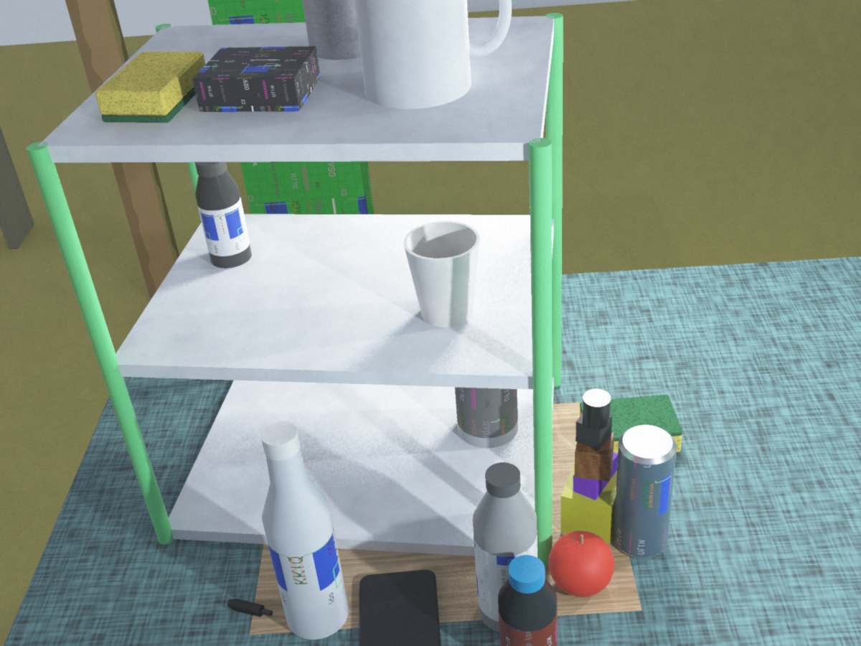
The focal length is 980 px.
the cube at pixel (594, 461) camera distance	95 cm
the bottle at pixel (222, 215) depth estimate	100 cm
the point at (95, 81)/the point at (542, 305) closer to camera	the point at (542, 305)
